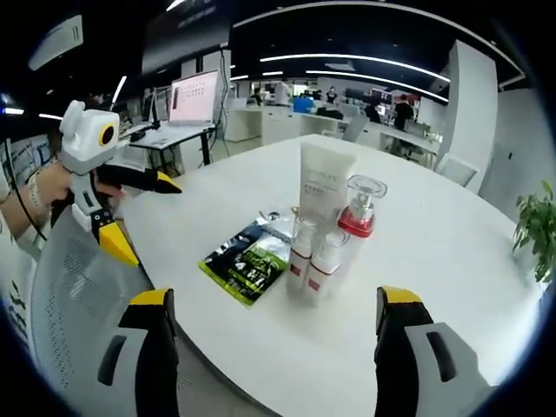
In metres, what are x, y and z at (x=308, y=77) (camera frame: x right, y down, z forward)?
(0.908, -3.552, 3.985)

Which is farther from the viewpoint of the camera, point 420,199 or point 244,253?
point 420,199

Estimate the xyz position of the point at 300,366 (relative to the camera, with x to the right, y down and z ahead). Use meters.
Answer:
(0.029, 0.179, 0.152)

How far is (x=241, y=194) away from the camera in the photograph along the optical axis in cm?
46.7

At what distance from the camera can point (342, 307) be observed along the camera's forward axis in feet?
0.715

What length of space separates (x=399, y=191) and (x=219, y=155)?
2.739m

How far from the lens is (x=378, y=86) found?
318.2 centimetres

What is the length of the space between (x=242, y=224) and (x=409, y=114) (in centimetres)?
395.6

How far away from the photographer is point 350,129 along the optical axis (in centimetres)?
191.8

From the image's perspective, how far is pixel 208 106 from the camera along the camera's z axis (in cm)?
60.7

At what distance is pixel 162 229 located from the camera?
1.119 ft

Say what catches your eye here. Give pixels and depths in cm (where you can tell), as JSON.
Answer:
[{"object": "grey mesh chair", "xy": [69, 295]}, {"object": "pump bottle", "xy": [359, 208], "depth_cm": 16.5}, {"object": "dark green sachet", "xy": [250, 259], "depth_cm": 28.9}, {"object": "white table", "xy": [434, 261]}, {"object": "tall white tube", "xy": [323, 187], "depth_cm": 18.5}]

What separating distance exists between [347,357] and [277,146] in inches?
34.07

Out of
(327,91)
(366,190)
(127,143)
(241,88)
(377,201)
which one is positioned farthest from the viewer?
(241,88)

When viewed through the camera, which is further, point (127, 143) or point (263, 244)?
point (127, 143)

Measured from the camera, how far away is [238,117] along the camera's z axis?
3201 mm

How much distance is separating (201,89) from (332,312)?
829mm

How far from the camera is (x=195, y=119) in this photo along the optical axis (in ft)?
2.162
